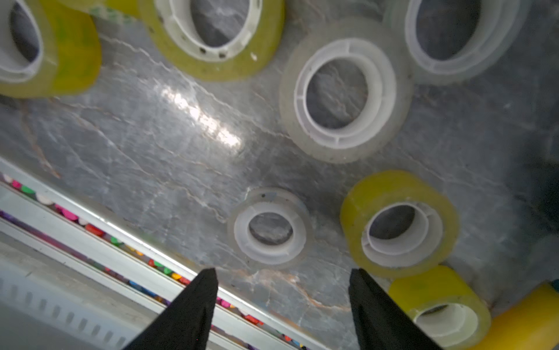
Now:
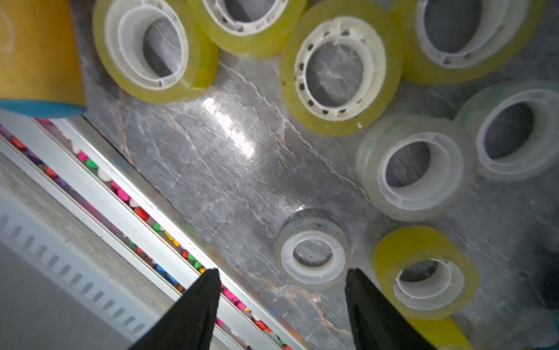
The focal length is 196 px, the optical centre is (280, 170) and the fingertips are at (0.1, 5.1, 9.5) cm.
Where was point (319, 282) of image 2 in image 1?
[287, 259]
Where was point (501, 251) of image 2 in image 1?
[486, 176]
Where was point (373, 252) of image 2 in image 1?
[338, 213]
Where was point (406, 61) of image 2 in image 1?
out of view
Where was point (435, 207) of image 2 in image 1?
[377, 136]
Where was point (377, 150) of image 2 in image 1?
[286, 83]
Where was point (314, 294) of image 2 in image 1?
[290, 274]
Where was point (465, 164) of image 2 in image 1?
[395, 70]
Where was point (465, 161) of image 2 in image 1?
[393, 66]
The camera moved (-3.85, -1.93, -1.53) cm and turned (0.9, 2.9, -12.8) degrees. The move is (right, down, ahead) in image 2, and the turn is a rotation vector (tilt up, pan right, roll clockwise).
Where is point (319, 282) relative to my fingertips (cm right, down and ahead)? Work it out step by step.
Match in image 1: (287, 259)
Lens distortion: small
Corrected for the turn = (287, 259) rotated by (-0.9, -2.9, 12.8) degrees = (257, 261)
Parallax in x = 257 − 319 = -62 px
Pixels from centre = 257 − 280 = -23 px
Depth = (focal length × move right − pixels from centre × move ahead) / parallax = (196 × (-3.85) − (-23) × (-1.53)) / (-62) = (-754.6 − 35.19) / (-62) = -789.79 / (-62) = 12.7 cm
Right of the camera ≈ 2.5 cm
Down from the camera ≈ 6.8 cm
From the fingertips = (right, down, depth) − fingertips = (2.5, 6.8, 12.7) − (0.1, 5.1, 9.5) = (2.4, 1.7, 3.2) cm
Between the fingers? no
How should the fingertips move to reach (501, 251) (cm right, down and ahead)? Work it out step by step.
Match in image 1: (486, 176)
Lens distortion: small
Corrected for the turn = (486, 176) rotated by (-0.9, -2.9, 12.8) degrees = (460, 221)
Parallax in x = 460 − 501 = -41 px
Pixels from centre = 460 − 280 = 180 px
Depth = (focal length × move right − pixels from centre × move ahead) / parallax = (196 × (-3.85) − 180 × (-1.53)) / (-41) = (-754.6 − (-275.4)) / (-41) = -479.2 / (-41) = 11.7 cm
Right of the camera ≈ 13.2 cm
Down from the camera ≈ 4.6 cm
From the fingertips = (right, down, depth) − fingertips = (13.2, 4.6, 11.7) − (0.1, 5.1, 9.5) = (13.1, -0.5, 2.2) cm
Between the fingers? no
